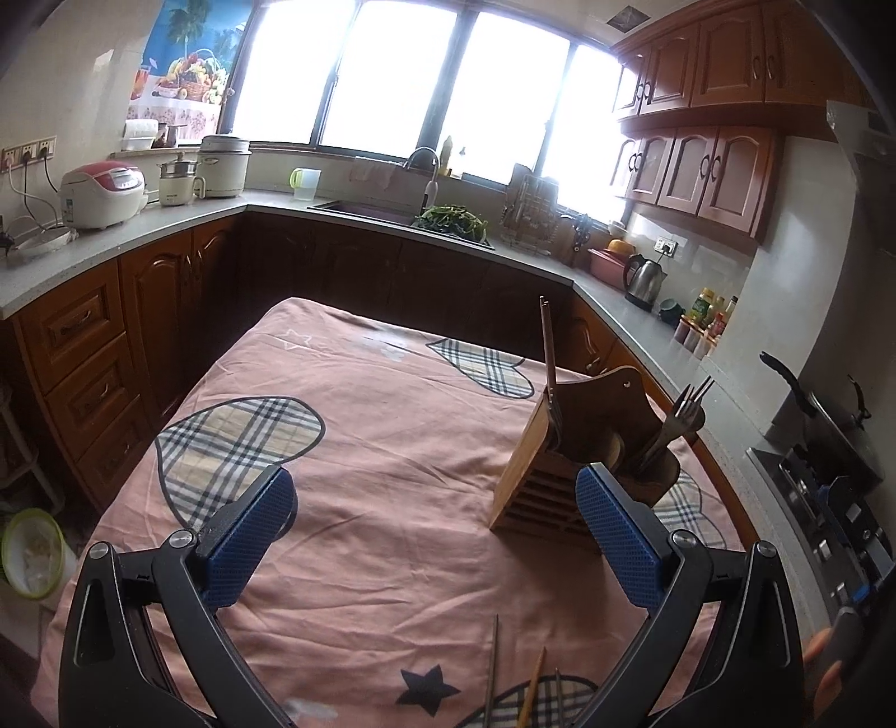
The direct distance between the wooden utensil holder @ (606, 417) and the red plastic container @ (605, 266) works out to 155.8 cm.
